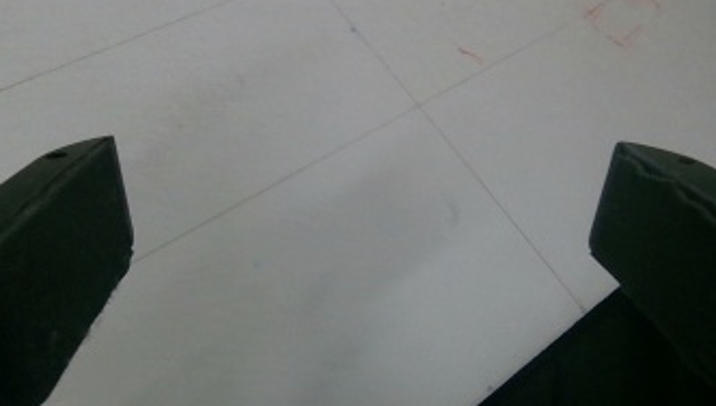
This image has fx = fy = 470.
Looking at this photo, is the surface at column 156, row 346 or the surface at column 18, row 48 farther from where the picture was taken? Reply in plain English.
It's the surface at column 18, row 48.
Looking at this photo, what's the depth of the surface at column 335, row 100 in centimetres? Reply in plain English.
I'd say 20.6 centimeters.
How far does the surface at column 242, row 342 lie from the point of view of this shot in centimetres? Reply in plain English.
The depth is 16.1 centimeters.
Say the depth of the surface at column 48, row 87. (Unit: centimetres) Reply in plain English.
The depth is 18.5 centimeters.
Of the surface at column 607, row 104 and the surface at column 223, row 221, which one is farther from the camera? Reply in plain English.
The surface at column 607, row 104 is the more distant one.
